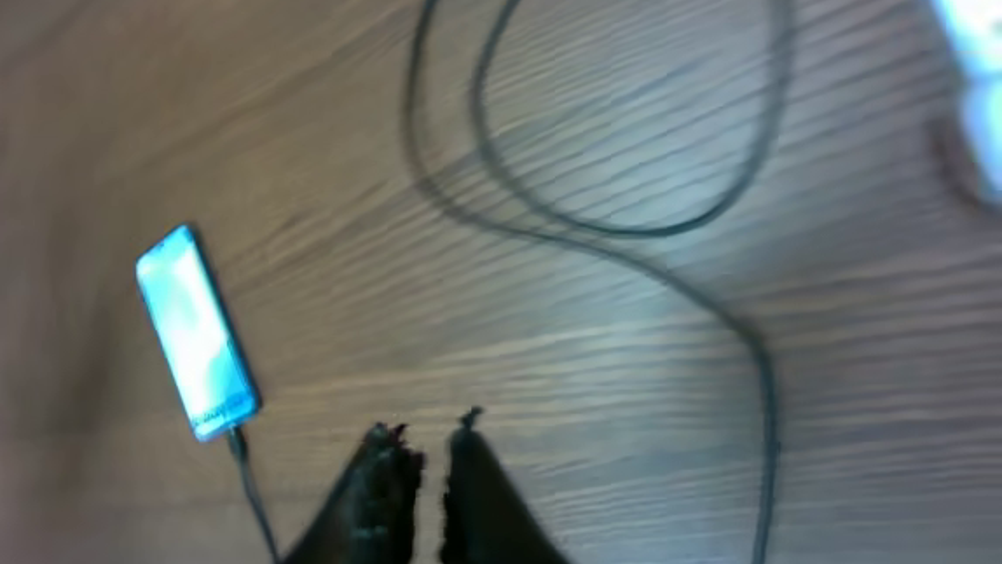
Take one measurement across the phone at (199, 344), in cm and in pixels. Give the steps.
Physical size ≈ 16.2 cm
Endpoints: (159, 242), (232, 427)
Size in the image = √((232 - 159)² + (427 - 242)²) = 199 px
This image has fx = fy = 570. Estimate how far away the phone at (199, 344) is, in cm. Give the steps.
Distance = focal length × physical size / size in the image = 570 × 16.2 / 199 = 46.4 cm
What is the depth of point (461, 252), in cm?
35.1
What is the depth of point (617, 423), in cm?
31.2
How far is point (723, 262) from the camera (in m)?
0.285
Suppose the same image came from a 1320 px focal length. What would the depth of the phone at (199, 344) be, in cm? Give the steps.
Distance = focal length × physical size / size in the image = 1320 × 16.2 / 199 = 107.5 cm
